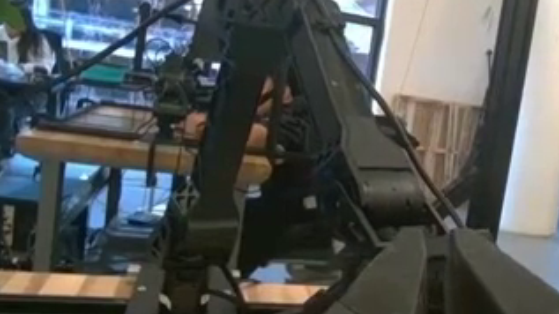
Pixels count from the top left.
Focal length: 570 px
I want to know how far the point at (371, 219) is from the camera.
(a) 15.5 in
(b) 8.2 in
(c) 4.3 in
a

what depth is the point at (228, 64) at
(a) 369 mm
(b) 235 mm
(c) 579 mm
c

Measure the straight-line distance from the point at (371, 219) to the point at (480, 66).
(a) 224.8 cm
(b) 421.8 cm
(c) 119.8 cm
b

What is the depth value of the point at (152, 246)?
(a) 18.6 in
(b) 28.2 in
b

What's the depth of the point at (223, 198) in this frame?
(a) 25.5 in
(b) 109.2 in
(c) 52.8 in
a

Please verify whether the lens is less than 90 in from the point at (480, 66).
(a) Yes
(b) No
b

